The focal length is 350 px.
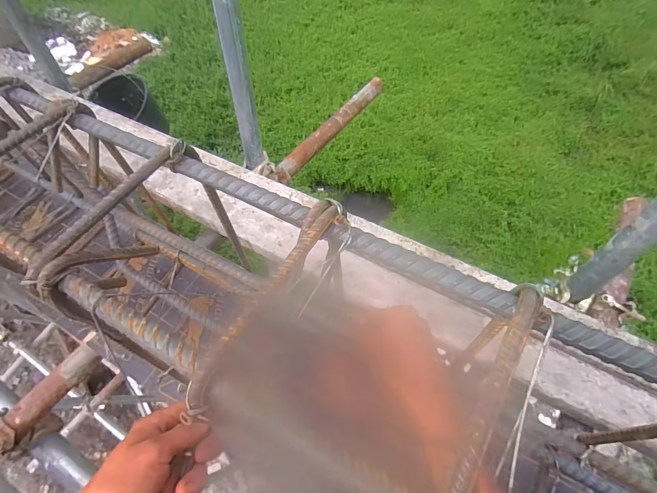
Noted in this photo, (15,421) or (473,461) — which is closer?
(473,461)

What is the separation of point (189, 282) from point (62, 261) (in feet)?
1.452

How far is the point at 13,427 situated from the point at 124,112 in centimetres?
125.3

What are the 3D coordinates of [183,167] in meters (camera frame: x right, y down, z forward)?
(-0.125, -0.068, 0.304)

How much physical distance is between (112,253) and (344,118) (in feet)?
2.763

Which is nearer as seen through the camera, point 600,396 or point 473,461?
point 473,461

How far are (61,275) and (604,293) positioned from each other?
32.44 inches

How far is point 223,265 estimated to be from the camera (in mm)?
490

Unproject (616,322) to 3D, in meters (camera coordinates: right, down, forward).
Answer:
(0.519, 0.138, 0.636)

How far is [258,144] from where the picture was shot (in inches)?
33.33

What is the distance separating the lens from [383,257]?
242 mm

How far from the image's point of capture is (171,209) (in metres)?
0.786

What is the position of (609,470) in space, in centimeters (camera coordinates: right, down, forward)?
(27.0, 21.5, 33.9)

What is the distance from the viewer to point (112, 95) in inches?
55.50

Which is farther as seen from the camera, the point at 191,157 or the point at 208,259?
the point at 208,259

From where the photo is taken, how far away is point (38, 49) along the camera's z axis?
38.45 inches

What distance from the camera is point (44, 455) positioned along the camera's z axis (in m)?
0.637

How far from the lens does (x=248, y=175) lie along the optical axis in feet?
2.631

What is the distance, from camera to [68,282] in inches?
9.56

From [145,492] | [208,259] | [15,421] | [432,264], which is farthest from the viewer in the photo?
[15,421]

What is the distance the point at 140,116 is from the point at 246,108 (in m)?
0.672

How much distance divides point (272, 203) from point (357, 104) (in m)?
0.855

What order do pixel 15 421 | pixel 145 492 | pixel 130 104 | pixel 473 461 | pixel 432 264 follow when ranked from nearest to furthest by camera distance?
pixel 473 461 < pixel 432 264 < pixel 145 492 < pixel 15 421 < pixel 130 104
